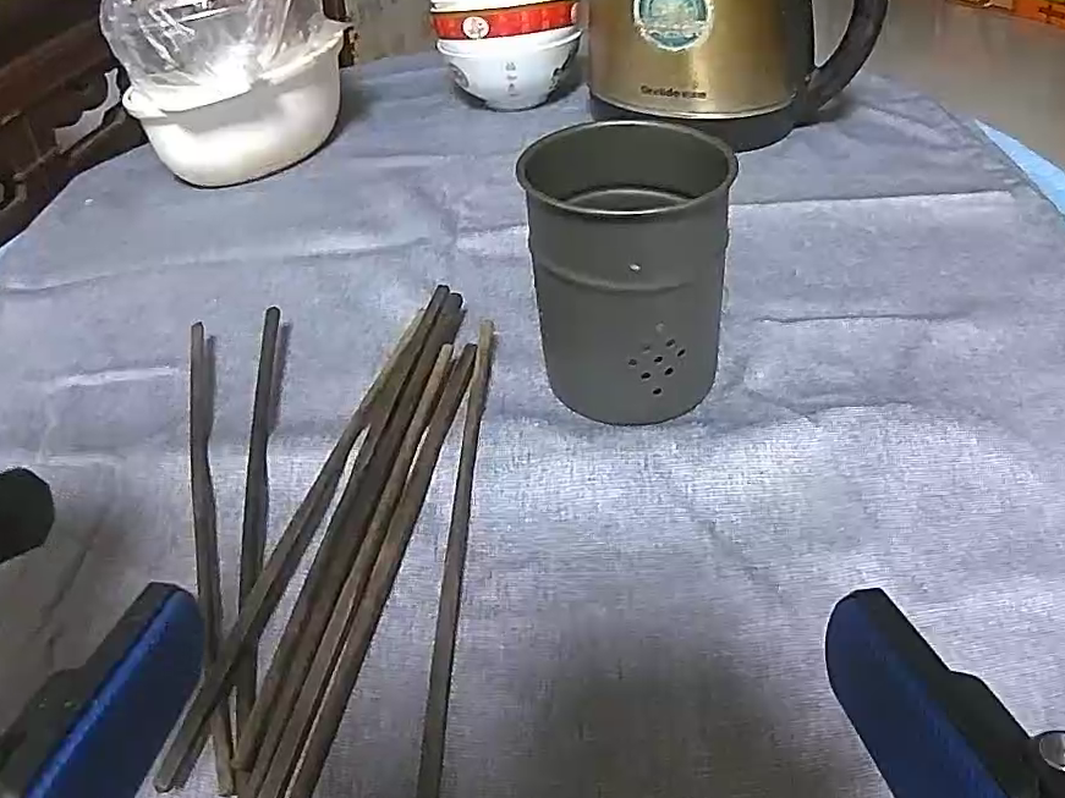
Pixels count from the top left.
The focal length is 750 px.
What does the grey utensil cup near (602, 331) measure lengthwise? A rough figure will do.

I'd guess 12 cm.

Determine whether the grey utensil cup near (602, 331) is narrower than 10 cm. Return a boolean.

true

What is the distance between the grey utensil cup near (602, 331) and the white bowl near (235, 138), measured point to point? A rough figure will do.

36 cm or so.

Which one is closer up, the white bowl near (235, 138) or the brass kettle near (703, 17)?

The brass kettle is closer.

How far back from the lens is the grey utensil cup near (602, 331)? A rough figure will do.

Somewhere near 28 cm.

